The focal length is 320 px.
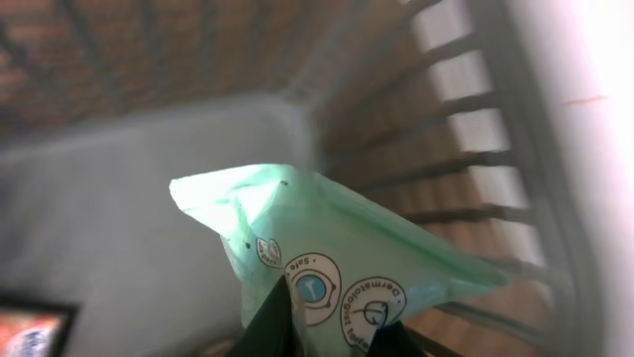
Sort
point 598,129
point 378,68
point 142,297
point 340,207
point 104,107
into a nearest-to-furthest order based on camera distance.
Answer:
1. point 340,207
2. point 378,68
3. point 104,107
4. point 142,297
5. point 598,129

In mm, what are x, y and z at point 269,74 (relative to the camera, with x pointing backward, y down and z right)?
(-331, -108, -51)

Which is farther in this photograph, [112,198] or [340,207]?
[112,198]

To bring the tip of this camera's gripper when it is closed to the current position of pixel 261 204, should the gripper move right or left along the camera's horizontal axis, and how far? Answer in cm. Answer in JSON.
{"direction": "left", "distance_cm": 1.8}

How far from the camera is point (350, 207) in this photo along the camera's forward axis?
0.092m

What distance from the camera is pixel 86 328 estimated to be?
0.280 meters

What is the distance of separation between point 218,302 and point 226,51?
9.48 inches

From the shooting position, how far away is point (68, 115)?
10.73 inches

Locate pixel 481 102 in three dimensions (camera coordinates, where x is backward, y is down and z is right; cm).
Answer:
(-20.4, -4.9, 10.3)

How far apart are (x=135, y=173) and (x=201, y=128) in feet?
0.262

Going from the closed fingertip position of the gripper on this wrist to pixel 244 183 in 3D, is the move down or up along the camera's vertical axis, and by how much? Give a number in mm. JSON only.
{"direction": "up", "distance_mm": 32}

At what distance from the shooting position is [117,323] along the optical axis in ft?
0.951

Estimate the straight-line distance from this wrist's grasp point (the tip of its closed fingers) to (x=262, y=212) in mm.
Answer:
30

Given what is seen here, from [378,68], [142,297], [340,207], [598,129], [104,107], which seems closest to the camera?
[340,207]

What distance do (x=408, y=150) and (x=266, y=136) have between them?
0.181 meters

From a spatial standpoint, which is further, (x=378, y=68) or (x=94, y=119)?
(x=94, y=119)

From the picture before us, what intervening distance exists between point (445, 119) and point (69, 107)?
296mm

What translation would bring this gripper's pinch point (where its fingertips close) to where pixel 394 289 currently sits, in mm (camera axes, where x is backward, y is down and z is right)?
(29, -11, 16)

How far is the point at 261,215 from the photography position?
0.102m

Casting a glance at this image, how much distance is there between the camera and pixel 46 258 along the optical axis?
27.7cm

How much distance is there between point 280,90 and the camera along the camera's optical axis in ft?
1.178

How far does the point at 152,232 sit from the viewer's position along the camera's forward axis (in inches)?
12.34

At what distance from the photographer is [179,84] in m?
0.293

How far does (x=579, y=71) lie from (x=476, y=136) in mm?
264

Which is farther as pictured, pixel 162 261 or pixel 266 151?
pixel 266 151

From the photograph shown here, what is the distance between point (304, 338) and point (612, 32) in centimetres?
44.5

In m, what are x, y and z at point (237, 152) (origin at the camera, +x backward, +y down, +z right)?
(-0.361, -0.031, -0.093)
